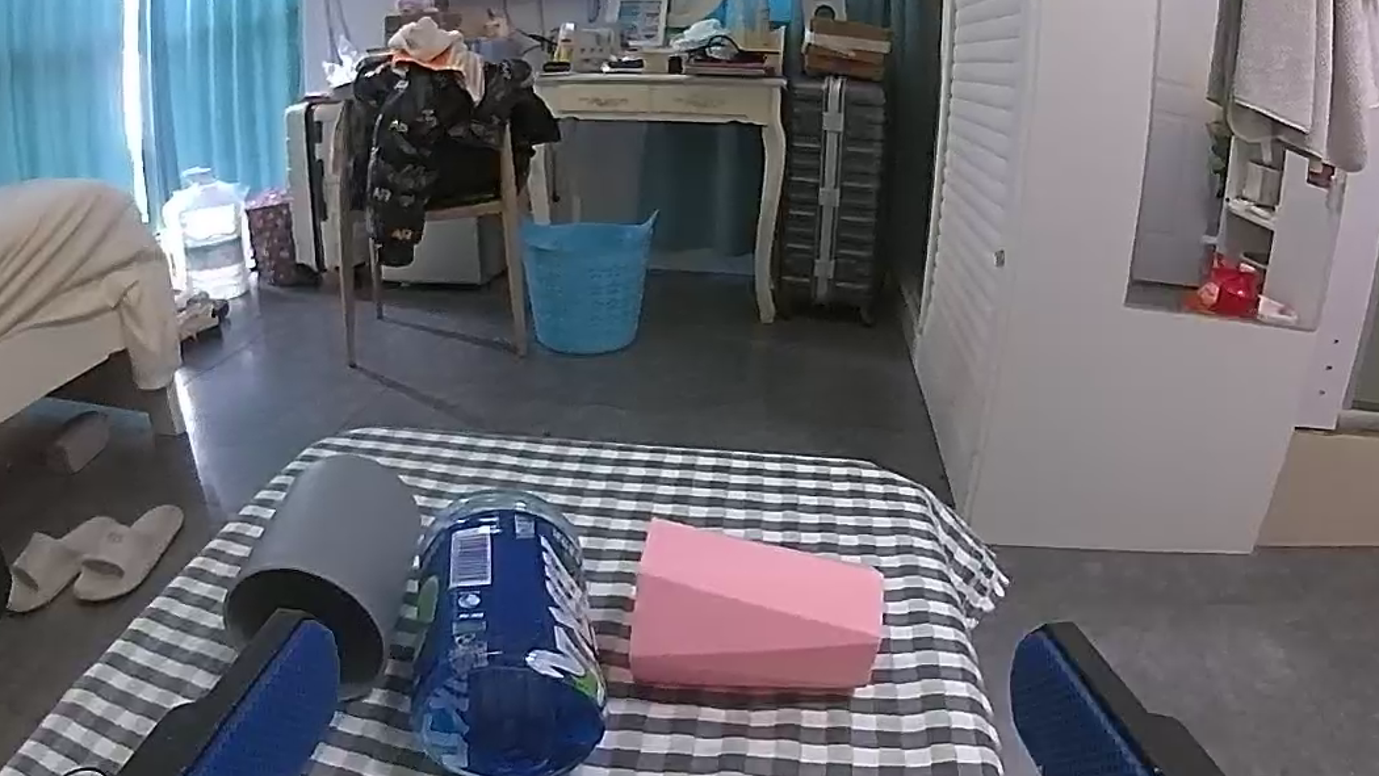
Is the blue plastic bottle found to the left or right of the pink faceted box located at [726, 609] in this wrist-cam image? Left.
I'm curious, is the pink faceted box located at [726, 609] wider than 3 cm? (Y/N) Y.
